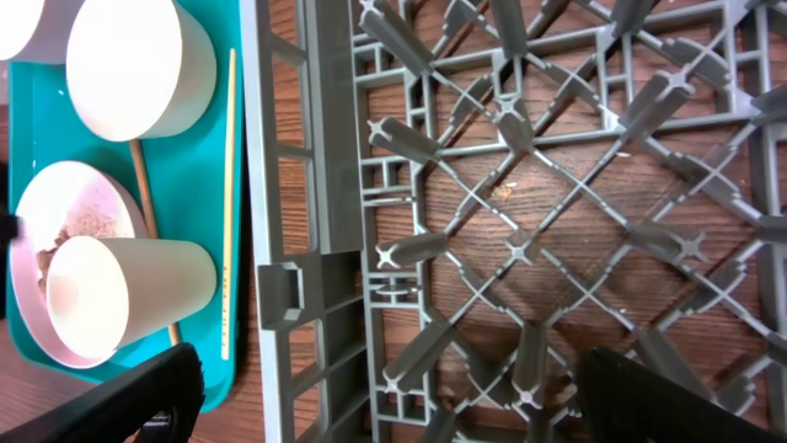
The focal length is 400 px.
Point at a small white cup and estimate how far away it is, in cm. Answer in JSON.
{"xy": [140, 67], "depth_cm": 31.1}
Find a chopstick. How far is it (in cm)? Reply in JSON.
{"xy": [138, 158], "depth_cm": 33.9}
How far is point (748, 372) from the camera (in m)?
0.177
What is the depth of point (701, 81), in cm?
18.9
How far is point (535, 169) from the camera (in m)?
0.223
